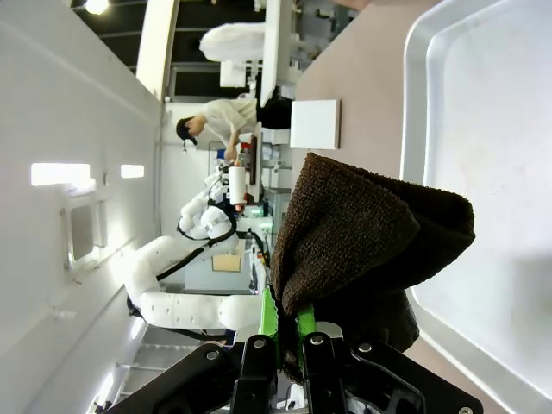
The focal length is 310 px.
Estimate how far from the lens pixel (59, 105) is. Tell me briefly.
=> Looking through the camera, pixel (59, 105) is about 220.7 cm away.
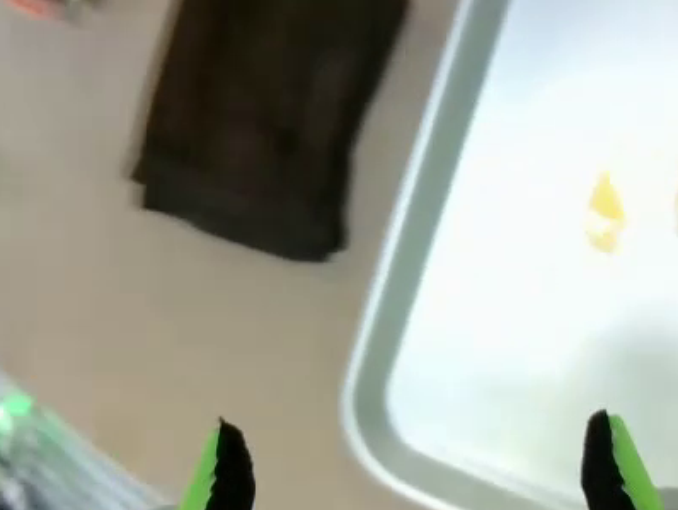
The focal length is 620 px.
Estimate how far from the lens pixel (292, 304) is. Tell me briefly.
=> Looking through the camera, pixel (292, 304) is about 36.5 cm away.
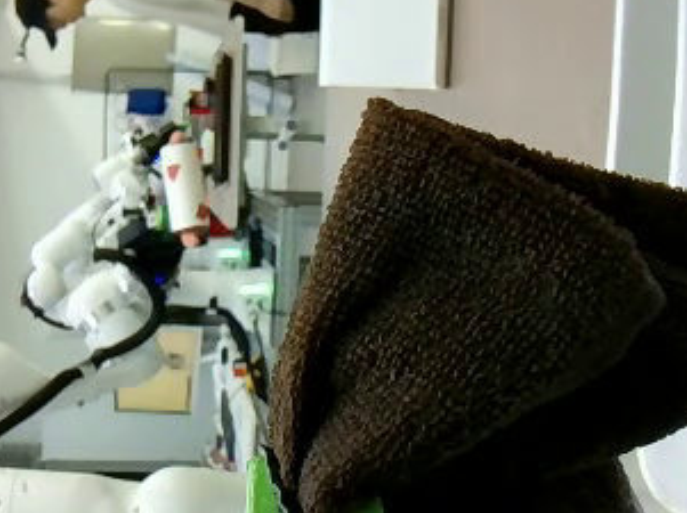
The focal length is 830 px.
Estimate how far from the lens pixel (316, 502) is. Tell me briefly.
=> Looking through the camera, pixel (316, 502) is about 11.9 cm away.
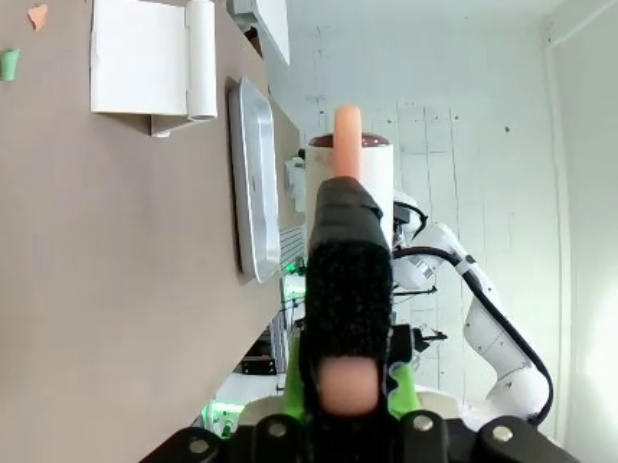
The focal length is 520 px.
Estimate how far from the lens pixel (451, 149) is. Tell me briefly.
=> Looking through the camera, pixel (451, 149) is about 387.5 cm away.
